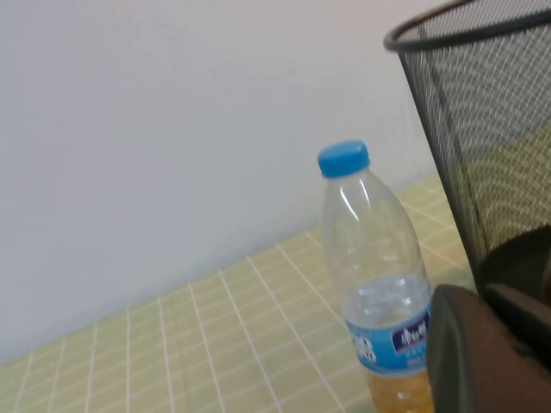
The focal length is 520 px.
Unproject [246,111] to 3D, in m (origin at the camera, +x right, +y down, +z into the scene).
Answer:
(-0.036, -0.144, 0.728)

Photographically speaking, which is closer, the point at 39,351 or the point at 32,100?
the point at 32,100

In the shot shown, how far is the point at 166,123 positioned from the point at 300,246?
10.03 inches

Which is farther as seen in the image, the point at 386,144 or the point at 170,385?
the point at 386,144

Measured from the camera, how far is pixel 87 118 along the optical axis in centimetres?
67.2

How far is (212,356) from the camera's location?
0.577m

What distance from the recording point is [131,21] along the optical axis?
64.9 cm

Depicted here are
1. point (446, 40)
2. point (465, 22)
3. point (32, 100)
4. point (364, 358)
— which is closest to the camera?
point (446, 40)

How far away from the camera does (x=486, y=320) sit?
0.092 metres

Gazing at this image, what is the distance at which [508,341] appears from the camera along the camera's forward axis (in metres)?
0.086

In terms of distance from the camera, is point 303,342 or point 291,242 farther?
point 291,242

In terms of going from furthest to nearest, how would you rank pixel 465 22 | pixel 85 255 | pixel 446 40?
pixel 85 255 → pixel 465 22 → pixel 446 40

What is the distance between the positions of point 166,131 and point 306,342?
34.7 cm

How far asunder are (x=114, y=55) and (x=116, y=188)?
173 mm

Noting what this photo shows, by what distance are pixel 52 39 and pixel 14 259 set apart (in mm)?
295

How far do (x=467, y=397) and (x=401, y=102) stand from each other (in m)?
0.767

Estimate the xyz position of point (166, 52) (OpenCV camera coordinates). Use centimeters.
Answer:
(-13.6, -20.9, 67.3)

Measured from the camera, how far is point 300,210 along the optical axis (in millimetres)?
803

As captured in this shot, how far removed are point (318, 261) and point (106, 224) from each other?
0.977 feet

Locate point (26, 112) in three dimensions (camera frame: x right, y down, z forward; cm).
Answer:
(-30.5, -12.6, 65.1)

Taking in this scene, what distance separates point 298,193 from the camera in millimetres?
792

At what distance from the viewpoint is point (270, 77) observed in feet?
2.370

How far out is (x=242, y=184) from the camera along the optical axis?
76.3 cm
